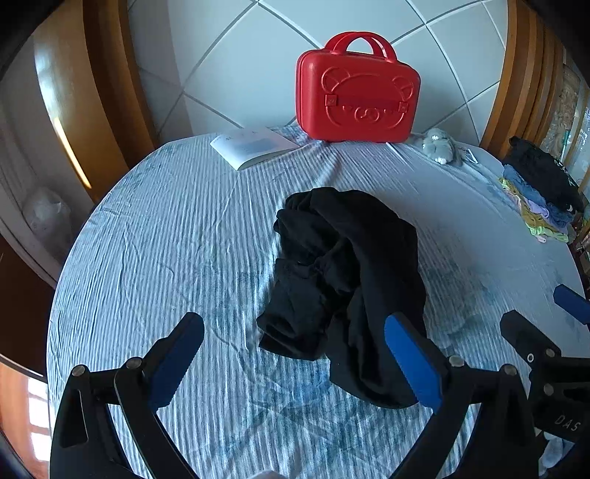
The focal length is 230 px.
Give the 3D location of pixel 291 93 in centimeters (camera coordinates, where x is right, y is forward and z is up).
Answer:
(-0.4, 65.8, 54.0)

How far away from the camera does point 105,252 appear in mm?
340

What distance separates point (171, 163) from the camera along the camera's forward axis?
0.50 metres

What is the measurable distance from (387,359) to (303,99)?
50.5 centimetres

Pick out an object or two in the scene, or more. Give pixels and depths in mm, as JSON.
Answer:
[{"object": "crumpled black garment", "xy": [350, 265], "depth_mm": 239}, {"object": "red bear-faced case", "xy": [356, 96], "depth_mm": 395}, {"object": "grey plush toy", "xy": [439, 146], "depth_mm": 455}, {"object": "blue-and-white striped bed sheet", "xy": [165, 240], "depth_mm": 352}, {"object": "open booklet", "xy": [254, 146], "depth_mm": 494}]

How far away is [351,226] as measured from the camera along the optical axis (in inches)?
9.86

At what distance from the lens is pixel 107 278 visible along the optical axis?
1.005 ft

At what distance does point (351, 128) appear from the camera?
0.46m

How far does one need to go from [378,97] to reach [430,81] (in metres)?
0.52

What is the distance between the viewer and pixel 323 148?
1.630 ft

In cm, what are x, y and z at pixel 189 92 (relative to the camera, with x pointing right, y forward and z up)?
(-35.7, 59.1, 54.3)

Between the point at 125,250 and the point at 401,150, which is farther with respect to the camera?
the point at 401,150

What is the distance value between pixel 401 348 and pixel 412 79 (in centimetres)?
55.4

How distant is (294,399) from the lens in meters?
0.21

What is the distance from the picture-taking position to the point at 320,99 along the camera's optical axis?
0.40 m

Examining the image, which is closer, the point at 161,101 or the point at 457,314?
the point at 457,314

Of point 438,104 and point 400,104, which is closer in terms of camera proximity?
point 400,104

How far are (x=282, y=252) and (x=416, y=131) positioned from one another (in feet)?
2.97
